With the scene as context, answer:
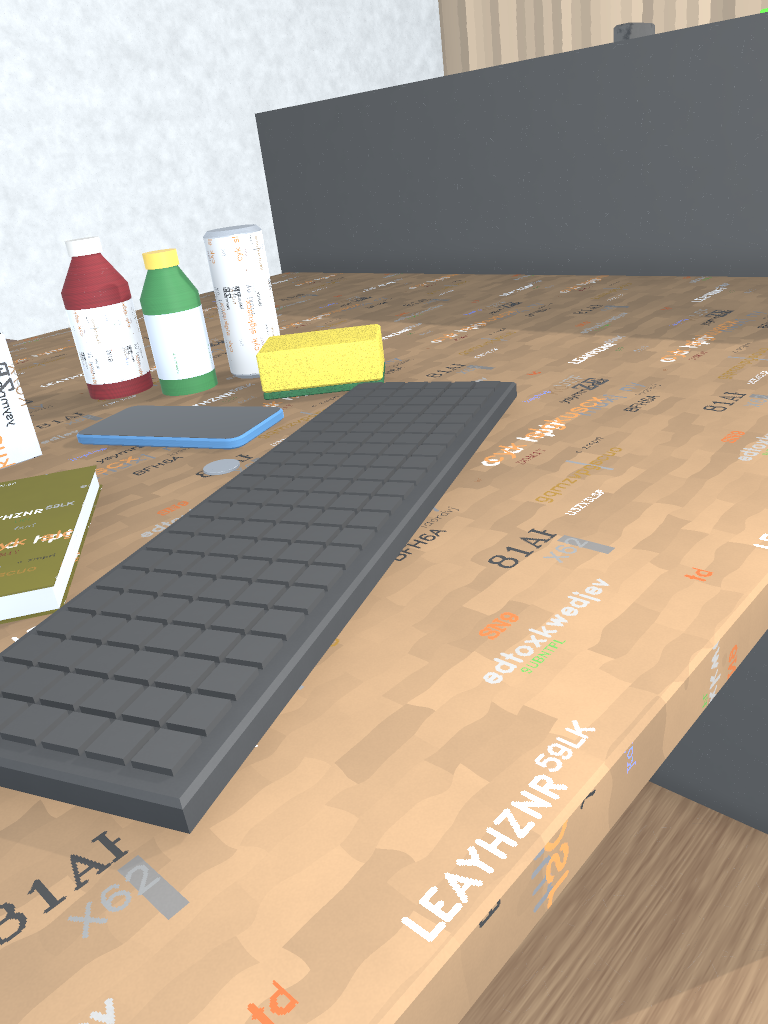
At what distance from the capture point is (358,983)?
196mm

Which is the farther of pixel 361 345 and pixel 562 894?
pixel 562 894

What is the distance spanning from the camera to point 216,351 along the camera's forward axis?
89.2 centimetres

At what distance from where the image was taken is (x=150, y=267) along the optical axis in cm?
69.9

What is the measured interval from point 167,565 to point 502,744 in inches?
7.48

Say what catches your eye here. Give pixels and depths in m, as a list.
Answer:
- sponge [321, 361]: 0.669 m
- bottle [104, 324]: 0.726 m

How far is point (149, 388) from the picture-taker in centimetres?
77.3

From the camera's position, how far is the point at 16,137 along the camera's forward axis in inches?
109.06

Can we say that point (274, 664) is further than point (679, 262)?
No

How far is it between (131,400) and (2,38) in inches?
104.45

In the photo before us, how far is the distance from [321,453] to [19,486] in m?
0.198

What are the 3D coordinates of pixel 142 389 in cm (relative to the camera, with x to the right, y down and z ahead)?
(-23.1, -11.7, 76.4)

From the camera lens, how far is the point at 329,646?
328 mm

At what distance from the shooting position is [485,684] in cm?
29.6

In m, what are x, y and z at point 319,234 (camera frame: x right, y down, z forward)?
(-0.109, -0.467, 1.345)

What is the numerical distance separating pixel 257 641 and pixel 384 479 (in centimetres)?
16.0

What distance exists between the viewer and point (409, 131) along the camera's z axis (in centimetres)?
114.4

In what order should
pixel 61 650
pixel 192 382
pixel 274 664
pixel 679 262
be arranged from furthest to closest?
pixel 679 262, pixel 192 382, pixel 61 650, pixel 274 664
